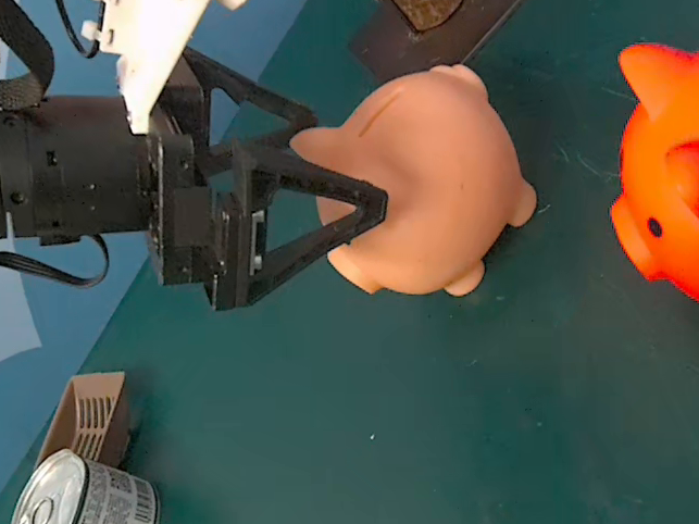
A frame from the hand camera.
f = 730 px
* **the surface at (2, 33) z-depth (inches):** 11.5
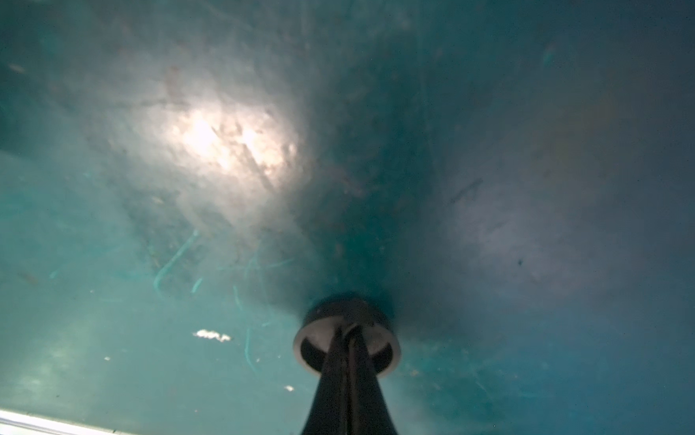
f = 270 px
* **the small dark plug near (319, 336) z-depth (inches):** 3.7
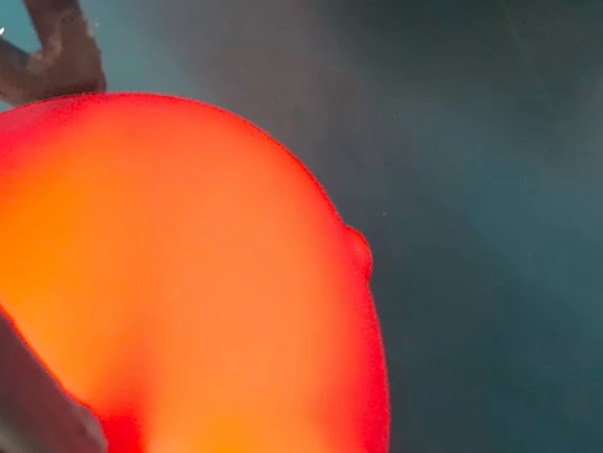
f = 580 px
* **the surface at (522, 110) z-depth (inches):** 7.2
